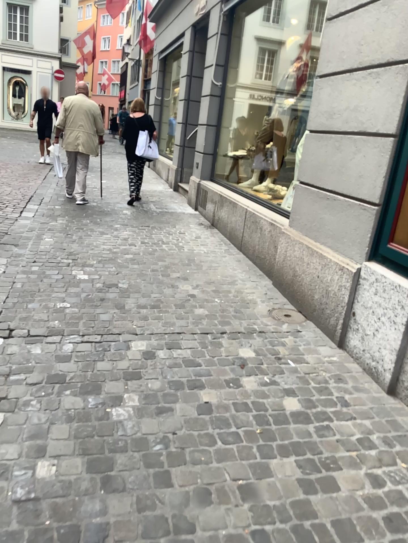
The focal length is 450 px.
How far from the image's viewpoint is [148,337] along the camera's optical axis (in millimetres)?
2867

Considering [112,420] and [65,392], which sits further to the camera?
[65,392]

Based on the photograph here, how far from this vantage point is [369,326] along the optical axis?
8.83 feet

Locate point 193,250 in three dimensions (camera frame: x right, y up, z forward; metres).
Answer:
(-0.11, 0.16, 4.83)

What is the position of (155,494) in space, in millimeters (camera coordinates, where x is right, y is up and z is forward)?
(-179, -851, 1674)

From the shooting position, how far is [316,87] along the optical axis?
3467 millimetres

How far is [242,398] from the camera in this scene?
2.31m

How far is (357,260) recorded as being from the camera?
2.87 meters

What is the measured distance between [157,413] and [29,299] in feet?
5.12

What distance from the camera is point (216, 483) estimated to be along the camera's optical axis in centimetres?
175

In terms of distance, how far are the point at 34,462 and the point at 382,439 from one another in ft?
5.05

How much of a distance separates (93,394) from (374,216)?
1912 mm

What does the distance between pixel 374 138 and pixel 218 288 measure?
1.72 metres

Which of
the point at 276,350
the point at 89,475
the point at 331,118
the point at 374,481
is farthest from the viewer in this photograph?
the point at 331,118

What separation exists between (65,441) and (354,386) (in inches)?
61.7

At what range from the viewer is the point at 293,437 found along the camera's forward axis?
2.06 m

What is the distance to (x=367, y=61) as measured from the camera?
2.85m

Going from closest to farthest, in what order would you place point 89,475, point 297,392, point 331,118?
point 89,475
point 297,392
point 331,118

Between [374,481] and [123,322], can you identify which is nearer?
[374,481]

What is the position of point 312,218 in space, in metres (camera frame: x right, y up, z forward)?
(0.85, 0.37, 3.50)

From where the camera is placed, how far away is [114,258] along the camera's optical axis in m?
4.27

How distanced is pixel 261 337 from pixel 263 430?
99cm

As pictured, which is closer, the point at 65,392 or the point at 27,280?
the point at 65,392
